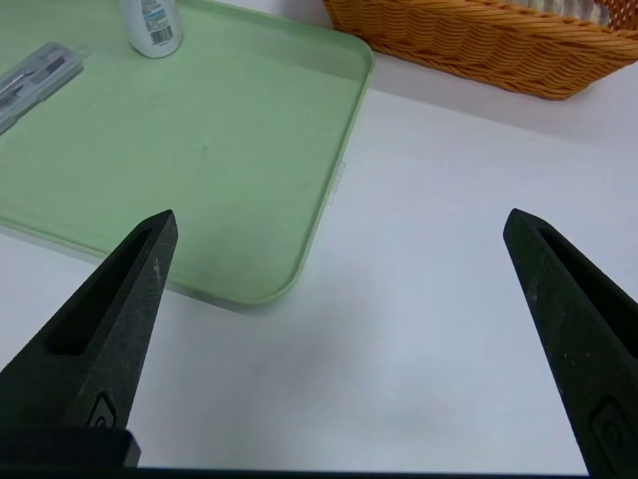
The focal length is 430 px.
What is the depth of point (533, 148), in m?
0.353
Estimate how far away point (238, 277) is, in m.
0.297
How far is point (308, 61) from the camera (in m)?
0.386
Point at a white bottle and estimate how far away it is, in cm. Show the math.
Position in the image: (157, 44)
Endpoints: (125, 29), (181, 29)
Size in the image = 181 - 125 = 56 px
Actual size ~ 4.5 cm
Depth = focal length * actual size / size in the image = 430 * 4.5 / 56 = 34.6 cm
